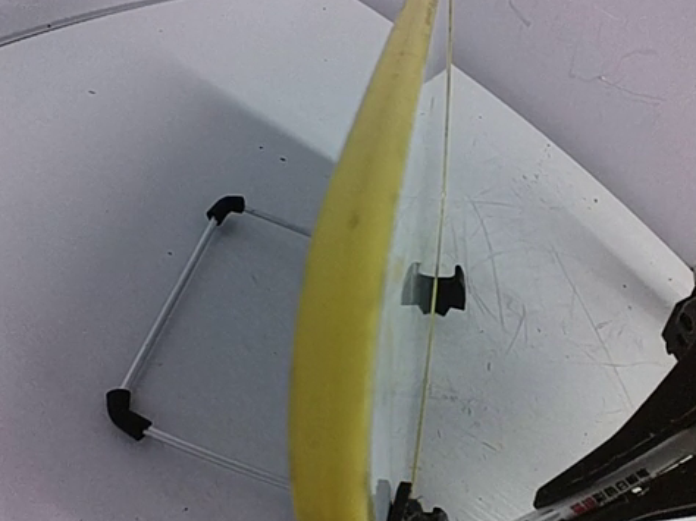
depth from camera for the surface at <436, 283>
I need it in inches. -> 13.7 inches
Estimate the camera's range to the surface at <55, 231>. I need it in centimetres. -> 25.5 centimetres
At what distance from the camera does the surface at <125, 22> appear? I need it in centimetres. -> 41.1 centimetres
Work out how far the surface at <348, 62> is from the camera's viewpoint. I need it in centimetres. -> 52.8 centimetres
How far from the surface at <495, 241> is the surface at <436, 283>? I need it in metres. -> 0.105 metres
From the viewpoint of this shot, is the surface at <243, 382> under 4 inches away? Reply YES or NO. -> NO
